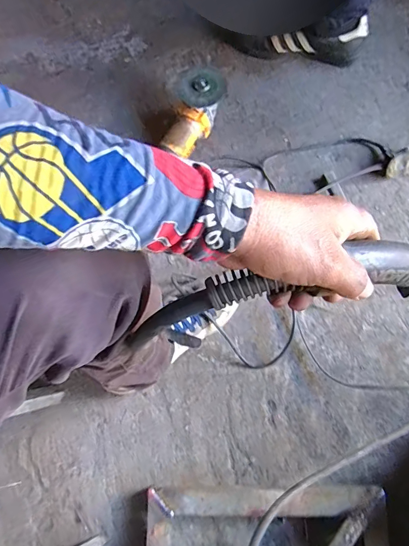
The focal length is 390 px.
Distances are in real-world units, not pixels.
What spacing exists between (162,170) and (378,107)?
82.6 cm

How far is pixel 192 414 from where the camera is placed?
2.219 feet

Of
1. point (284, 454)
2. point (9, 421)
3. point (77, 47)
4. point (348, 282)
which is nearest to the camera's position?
point (348, 282)

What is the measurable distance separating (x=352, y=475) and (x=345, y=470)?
1.3cm

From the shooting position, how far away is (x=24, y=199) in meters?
0.200

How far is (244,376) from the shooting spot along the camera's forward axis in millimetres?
691

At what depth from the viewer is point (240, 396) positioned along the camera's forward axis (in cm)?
68.1

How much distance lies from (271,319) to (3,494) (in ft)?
1.777

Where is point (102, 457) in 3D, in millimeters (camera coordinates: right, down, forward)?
(-174, 320, 671)

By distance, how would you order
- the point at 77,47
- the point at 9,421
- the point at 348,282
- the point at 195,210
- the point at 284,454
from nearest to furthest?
the point at 195,210 → the point at 348,282 → the point at 284,454 → the point at 9,421 → the point at 77,47

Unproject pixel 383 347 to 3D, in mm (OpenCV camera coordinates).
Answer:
(330, 138, 682)

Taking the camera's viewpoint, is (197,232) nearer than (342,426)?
Yes

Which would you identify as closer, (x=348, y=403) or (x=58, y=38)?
(x=348, y=403)

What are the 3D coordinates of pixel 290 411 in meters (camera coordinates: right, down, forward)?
(0.153, 0.246, 0.661)

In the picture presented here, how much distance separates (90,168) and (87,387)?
58.8cm

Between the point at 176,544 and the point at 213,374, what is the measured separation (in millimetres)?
276

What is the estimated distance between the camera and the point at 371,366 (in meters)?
0.671

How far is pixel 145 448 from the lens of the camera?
26.26 inches

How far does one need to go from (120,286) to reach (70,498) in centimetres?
55.5

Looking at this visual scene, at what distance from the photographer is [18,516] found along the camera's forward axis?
64.8 cm

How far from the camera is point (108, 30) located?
40.66 inches

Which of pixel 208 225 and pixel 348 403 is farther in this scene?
pixel 348 403

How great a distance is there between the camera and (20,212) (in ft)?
0.669
